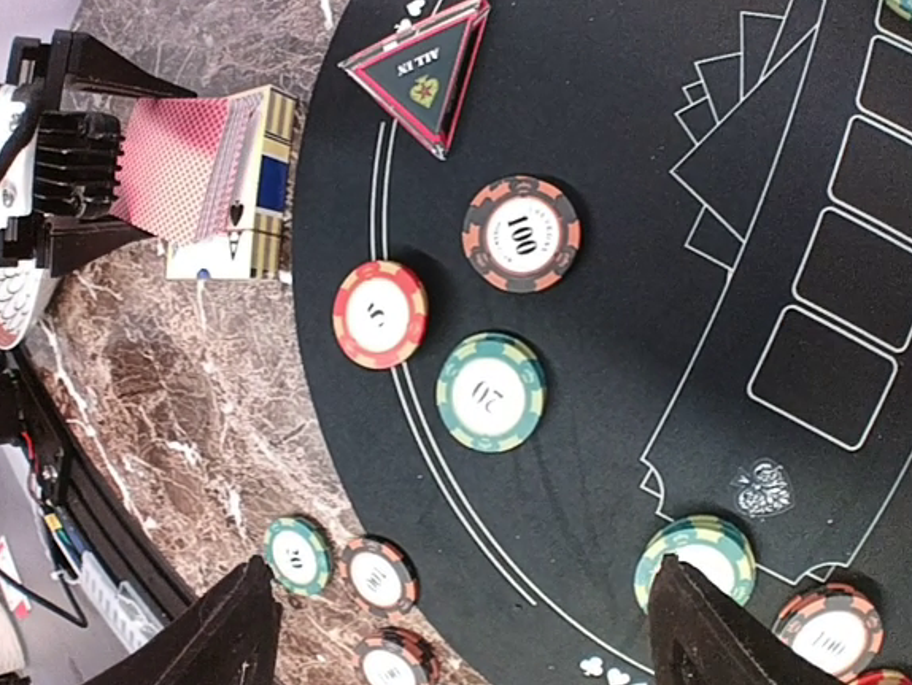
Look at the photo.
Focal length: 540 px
For alignment with the triangular all-in marker at x=418, y=72, the direction of travel is left.
The approach-axis offset between the TCP and the triangular all-in marker at x=418, y=72 is 166 mm.
In the gripper's camera frame, the direction toward the triangular all-in marker at x=418, y=72 is up.
